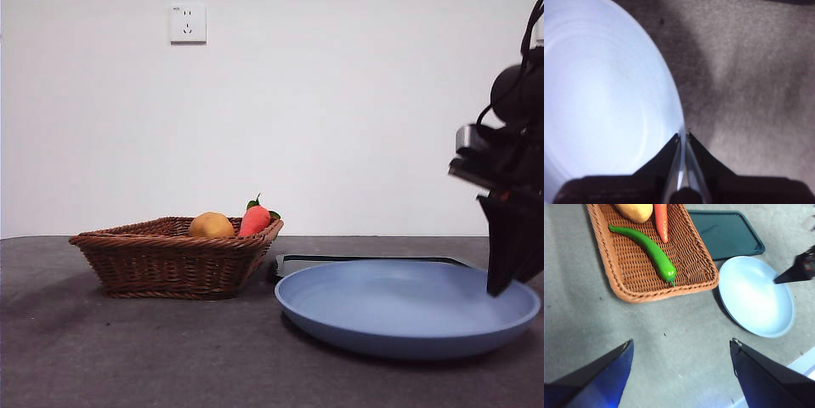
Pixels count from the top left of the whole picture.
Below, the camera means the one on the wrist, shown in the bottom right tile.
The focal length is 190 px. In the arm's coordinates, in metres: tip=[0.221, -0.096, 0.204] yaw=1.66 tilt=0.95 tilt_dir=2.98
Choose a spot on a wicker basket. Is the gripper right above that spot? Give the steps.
Wicker basket: pixel (605, 263)
Going straight down, the gripper lands at: (640, 393)
Error right in the image ≈ -0.080 m
Error up in the image ≈ 0.164 m
Image right, in the arm's axes = (cos(yaw), sin(yaw)) = (cos(1.66), sin(1.66)) = (-0.089, 0.996)
Image up, in the arm's axes = (-sin(yaw), cos(yaw)) = (-0.996, -0.089)
Move = error right × image right + error up × image up = -0.080 × (-0.089, 0.996) + 0.164 × (-0.996, -0.089) = (-0.156, -0.094) m
Target = tip + move = (0.221, -0.096) + (-0.156, -0.094) = (0.065, -0.190) m
Distance to move = √((-0.156)² + (-0.094)²) = 0.182 m
Lined up (within 0.02 m)? 0.182 ≥ 0.02, so no
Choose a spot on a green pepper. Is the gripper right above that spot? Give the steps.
Green pepper: pixel (647, 251)
Going straight down, the gripper lands at: (640, 393)
Error right in the image ≈ -0.019 m (measured parallel to the ground, though from here the point appears right of the landing spot)
Error up in the image ≈ 0.239 m
Image right, in the arm's axes = (cos(yaw), sin(yaw)) = (cos(1.66), sin(1.66)) = (-0.089, 0.996)
Image up, in the arm's axes = (-sin(yaw), cos(yaw)) = (-0.996, -0.089)
Move = error right × image right + error up × image up = -0.019 × (-0.089, 0.996) + 0.239 × (-0.996, -0.089) = (-0.236, -0.040) m
Target = tip + move = (0.221, -0.096) + (-0.236, -0.040) = (-0.015, -0.136) m
Distance to move = √((-0.236)² + (-0.040)²) = 0.239 m
Lined up (within 0.02 m)? 0.239 ≥ 0.02, so no
